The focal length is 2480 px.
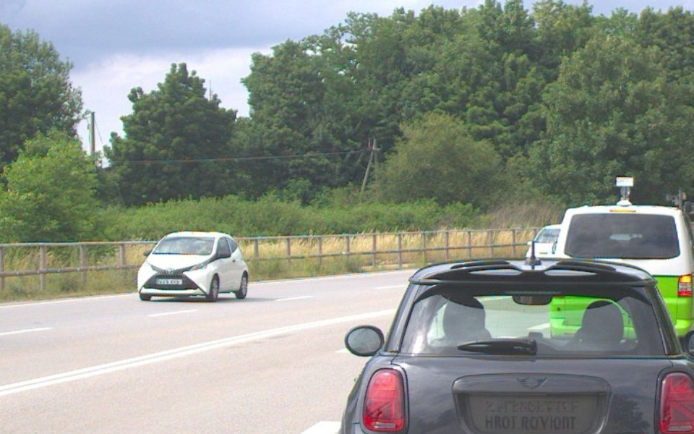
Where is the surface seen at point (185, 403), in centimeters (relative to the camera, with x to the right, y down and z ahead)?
(-146, 168, 2251)

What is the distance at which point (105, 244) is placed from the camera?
68405mm

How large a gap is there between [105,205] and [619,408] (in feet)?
191

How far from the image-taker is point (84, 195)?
68065 millimetres

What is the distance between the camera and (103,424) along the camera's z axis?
19.5 metres

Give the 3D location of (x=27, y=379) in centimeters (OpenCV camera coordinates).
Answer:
(-335, 169, 2609)

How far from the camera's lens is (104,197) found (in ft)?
224

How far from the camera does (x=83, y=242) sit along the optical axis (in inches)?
2657

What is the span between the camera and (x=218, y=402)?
22.5 metres

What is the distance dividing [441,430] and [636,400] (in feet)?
2.68

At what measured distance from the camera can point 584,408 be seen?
10.1 m

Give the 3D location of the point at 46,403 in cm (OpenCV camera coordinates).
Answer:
(-268, 165, 2223)

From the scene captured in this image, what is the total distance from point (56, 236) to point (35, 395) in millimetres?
43921

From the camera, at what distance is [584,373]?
10.2 meters

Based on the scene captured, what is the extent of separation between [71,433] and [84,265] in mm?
37607

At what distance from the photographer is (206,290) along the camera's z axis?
52381 mm
